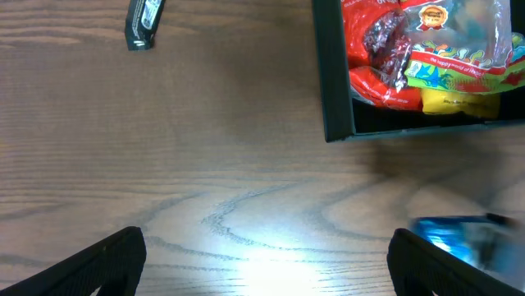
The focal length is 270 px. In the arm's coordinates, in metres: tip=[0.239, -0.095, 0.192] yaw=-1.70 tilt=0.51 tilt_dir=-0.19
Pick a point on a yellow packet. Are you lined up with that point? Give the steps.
Yellow packet: pixel (441, 102)
Spot straight below the gripper: (257, 189)
Error right in the image ≈ 0.179 m
Error up in the image ≈ 0.091 m
Image right, in the arm's axes = (cos(yaw), sin(yaw)) = (cos(-1.70), sin(-1.70)) = (-0.129, -0.992)
Image up, in the arm's axes = (-sin(yaw), cos(yaw)) = (0.992, -0.129)
Move = error right × image right + error up × image up = 0.179 × (-0.129, -0.992) + 0.091 × (0.992, -0.129) = (0.067, -0.189) m
Goal = tip + move = (0.239, -0.095) + (0.067, -0.189) = (0.306, -0.284) m
Distance to move = √(0.067² + (-0.189)²) = 0.201 m
Lined up (within 0.02 m)? 0.201 ≥ 0.02, so no
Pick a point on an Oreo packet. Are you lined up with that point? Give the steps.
Oreo packet: pixel (139, 37)
Spot straight below the gripper: (257, 189)
Error right in the image ≈ -0.128 m
Error up in the image ≈ 0.162 m
Image right, in the arm's axes = (cos(yaw), sin(yaw)) = (cos(-1.70), sin(-1.70)) = (-0.129, -0.992)
Image up, in the arm's axes = (-sin(yaw), cos(yaw)) = (0.992, -0.129)
Move = error right × image right + error up × image up = -0.128 × (-0.129, -0.992) + 0.162 × (0.992, -0.129) = (0.177, 0.106) m
Goal = tip + move = (0.239, -0.095) + (0.177, 0.106) = (0.416, 0.011) m
Distance to move = √(0.177² + 0.106²) = 0.206 m
Lined up (within 0.02 m)? 0.206 ≥ 0.02, so no
